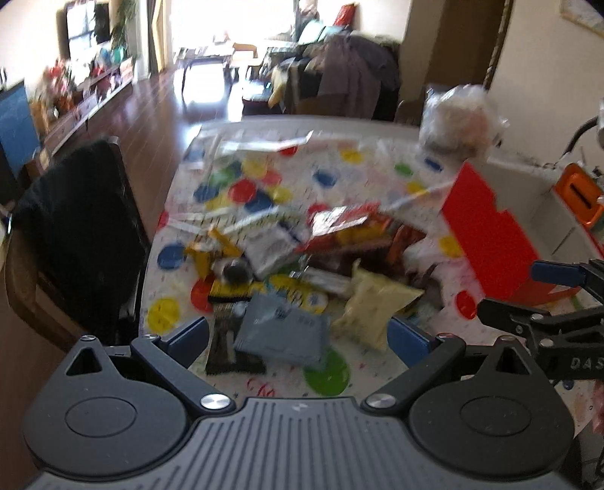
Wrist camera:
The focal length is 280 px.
How far does the camera sit from the surface at x=356, y=87?

Roughly 169.5 centimetres

How far does the camera sit from the surface at x=313, y=337?

Roughly 25.8 centimetres

Which has the larger depth value, the surface at x=484, y=97 or the surface at x=405, y=107?

The surface at x=405, y=107

Is it the case that the surface at x=319, y=149 is closer to the camera than the surface at x=249, y=182? Reply YES or NO.

NO

Estimate the distance from the camera to the surface at x=144, y=52.

Roughly 304.2 centimetres

